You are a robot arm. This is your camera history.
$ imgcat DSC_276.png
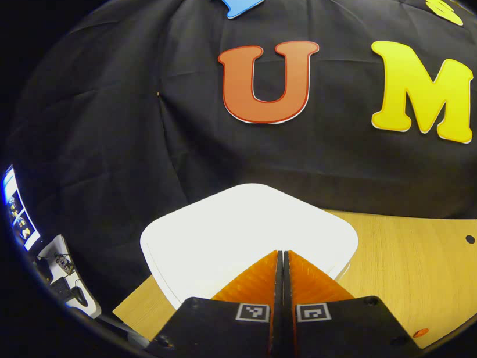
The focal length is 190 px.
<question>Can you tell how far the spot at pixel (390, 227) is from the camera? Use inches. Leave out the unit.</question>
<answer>16.1</answer>
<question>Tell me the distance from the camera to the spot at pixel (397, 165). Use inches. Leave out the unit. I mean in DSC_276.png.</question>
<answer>14.4</answer>
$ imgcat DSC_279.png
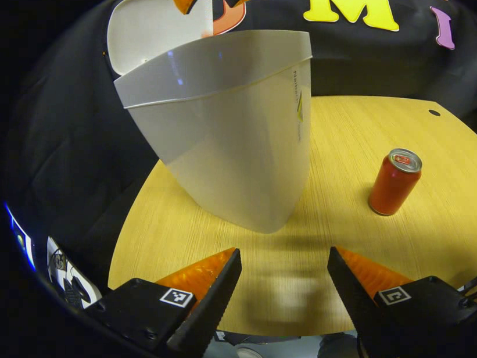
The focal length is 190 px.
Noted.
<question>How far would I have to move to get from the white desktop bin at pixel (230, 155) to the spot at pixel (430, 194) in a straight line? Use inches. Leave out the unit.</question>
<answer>14.0</answer>
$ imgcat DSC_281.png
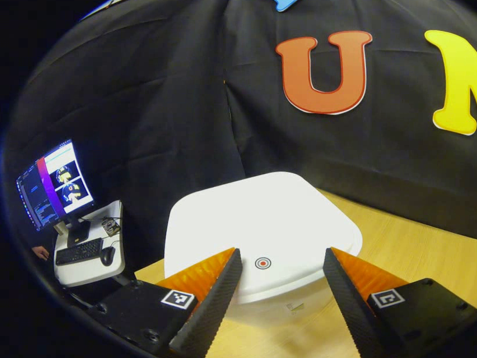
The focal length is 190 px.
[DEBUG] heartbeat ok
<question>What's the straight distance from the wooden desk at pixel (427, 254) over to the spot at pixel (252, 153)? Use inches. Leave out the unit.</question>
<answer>29.2</answer>
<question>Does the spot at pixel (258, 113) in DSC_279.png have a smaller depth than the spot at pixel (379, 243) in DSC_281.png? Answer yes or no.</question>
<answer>Yes.</answer>
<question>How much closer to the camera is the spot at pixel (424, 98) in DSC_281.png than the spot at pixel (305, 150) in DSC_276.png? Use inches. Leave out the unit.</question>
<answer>11.2</answer>
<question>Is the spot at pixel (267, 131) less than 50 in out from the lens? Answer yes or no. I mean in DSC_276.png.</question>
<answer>Yes.</answer>
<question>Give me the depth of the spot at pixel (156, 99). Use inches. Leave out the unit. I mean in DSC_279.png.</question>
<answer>5.4</answer>
